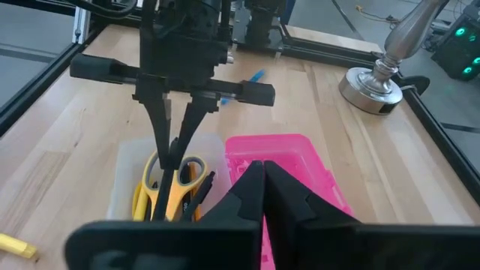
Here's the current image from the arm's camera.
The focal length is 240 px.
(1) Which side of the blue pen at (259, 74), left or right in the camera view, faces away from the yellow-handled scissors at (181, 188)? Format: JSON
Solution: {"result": "right"}
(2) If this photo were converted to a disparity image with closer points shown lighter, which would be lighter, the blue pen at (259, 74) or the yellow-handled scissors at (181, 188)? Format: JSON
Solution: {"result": "the yellow-handled scissors"}
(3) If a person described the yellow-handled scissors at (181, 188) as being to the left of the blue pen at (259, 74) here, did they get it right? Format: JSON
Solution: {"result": "yes"}
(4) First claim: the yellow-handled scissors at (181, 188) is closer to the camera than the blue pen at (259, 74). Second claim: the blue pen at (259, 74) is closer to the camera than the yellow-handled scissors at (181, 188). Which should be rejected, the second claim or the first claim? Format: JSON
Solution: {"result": "the second claim"}
